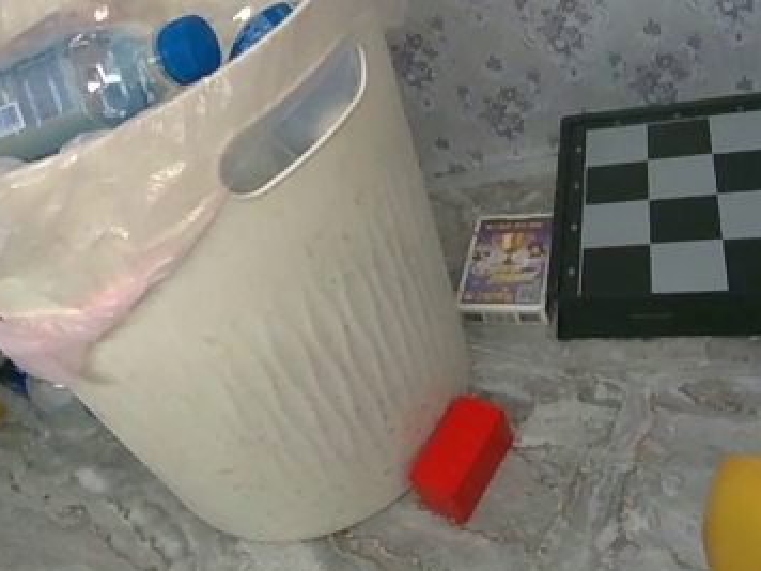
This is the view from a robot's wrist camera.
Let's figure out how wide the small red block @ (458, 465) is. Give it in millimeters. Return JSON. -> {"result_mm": 38}
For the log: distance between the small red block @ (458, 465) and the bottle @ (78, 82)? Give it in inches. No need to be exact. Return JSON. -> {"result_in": 11}
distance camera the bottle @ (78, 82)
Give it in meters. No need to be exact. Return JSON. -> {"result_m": 0.42}
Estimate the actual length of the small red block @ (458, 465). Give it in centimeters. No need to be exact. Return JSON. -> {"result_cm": 7}
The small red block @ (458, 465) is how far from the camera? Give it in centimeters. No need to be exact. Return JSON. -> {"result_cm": 45}
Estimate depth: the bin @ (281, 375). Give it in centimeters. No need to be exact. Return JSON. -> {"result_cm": 39}
